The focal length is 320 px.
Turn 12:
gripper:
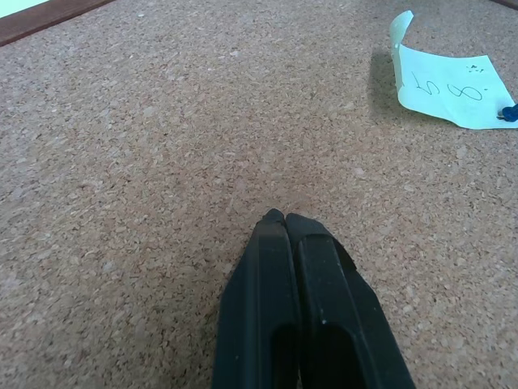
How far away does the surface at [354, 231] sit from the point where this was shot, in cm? 10.6cm, roughly.
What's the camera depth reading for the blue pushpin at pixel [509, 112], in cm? It's roughly 13.8cm from the lens.
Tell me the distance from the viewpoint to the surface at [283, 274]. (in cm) Maybe 6.8cm.
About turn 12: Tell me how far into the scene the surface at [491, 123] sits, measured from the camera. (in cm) It's 13.9cm away.
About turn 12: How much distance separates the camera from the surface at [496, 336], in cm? About 9.1cm from the camera.
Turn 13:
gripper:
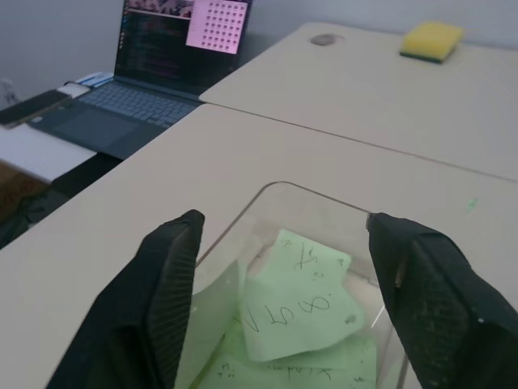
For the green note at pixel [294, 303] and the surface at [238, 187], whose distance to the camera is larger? I think the surface at [238, 187].
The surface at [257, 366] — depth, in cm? About 16.8cm.
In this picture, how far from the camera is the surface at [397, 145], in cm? Approximately 34.2cm.
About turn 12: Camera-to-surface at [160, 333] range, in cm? Its depth is about 8.6cm.
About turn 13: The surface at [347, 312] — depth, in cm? I'd say 19.3cm.
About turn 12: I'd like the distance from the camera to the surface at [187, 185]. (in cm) About 11.2cm.
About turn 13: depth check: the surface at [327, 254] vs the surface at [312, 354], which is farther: The surface at [327, 254].
